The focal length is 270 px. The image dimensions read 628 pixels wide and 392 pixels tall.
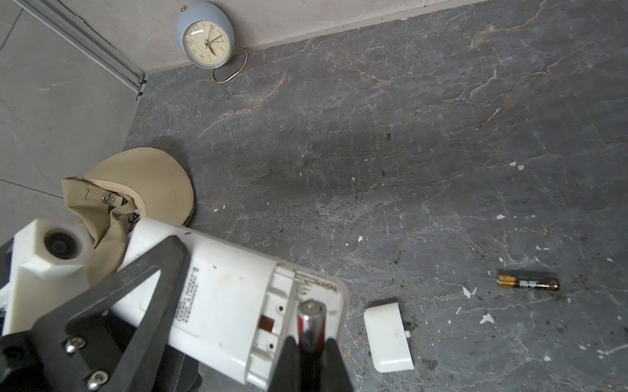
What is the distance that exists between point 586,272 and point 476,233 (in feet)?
0.274

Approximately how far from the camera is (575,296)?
0.745 feet

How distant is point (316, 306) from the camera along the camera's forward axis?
89 mm

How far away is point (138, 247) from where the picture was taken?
15.0 centimetres

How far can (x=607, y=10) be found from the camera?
0.938 feet

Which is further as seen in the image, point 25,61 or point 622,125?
point 25,61

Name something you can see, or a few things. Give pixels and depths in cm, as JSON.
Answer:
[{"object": "battery", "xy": [310, 317], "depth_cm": 8.4}]

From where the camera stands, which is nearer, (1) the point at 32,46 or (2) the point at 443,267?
(2) the point at 443,267

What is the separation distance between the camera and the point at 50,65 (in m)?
0.491

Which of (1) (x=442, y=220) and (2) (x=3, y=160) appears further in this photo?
(2) (x=3, y=160)

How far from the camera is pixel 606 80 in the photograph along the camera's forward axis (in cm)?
26.7

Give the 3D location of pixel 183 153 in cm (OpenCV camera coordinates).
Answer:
(-22.0, -6.8, 45.8)

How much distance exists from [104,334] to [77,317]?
16 millimetres

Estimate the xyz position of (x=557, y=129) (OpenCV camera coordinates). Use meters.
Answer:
(0.241, -0.062, 0.269)

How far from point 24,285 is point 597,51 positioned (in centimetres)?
51.1

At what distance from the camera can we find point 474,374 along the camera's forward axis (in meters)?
0.235

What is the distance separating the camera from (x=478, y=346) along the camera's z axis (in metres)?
0.239

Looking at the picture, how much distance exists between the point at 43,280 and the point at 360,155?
0.298m
